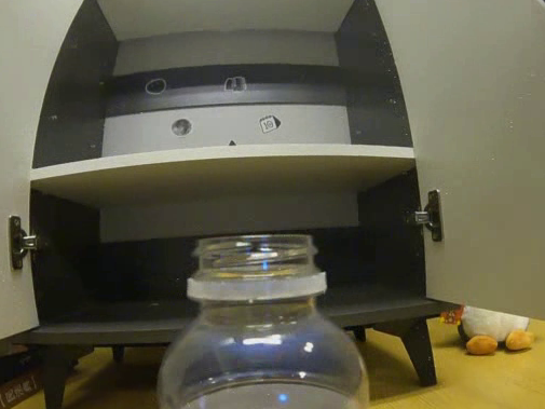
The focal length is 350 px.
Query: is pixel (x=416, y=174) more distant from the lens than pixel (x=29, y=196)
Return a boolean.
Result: true
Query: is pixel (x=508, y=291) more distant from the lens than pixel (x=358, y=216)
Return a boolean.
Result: false
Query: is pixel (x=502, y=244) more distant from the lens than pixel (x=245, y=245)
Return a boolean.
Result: true
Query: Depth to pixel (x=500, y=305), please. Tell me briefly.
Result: That's 24.0 cm.
